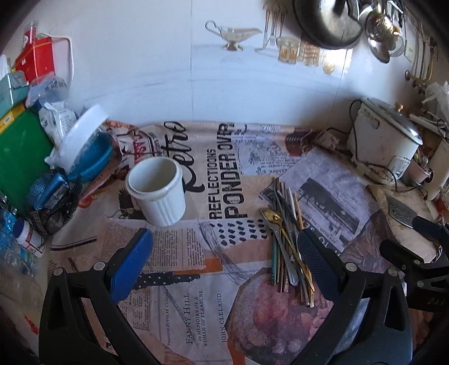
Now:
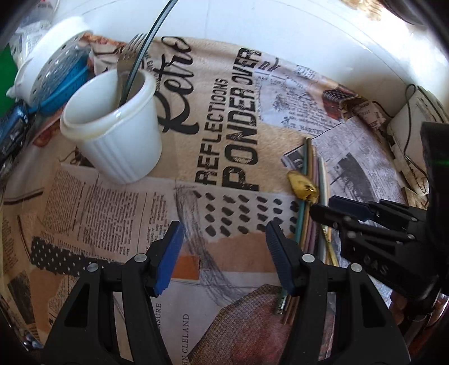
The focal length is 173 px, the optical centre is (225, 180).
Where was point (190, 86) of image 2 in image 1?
[191, 158]
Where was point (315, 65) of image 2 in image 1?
[274, 118]
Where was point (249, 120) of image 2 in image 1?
[234, 176]
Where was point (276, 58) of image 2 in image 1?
[245, 125]
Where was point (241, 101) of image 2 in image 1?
[227, 164]
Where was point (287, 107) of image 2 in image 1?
[259, 159]
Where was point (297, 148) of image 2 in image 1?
[269, 186]
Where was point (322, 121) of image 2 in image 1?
[286, 162]
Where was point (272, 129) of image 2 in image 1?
[250, 178]
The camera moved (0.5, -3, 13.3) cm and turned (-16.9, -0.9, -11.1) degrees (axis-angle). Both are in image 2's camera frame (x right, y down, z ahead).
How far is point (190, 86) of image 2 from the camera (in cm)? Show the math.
Match in image 1: (191, 158)
Lens distortion: too large to triangulate
Depth by eye ≈ 25.6 cm
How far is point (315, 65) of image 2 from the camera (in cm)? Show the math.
Match in image 1: (274, 118)
Lens distortion: too large to triangulate
Depth by eye ≈ 27.3 cm
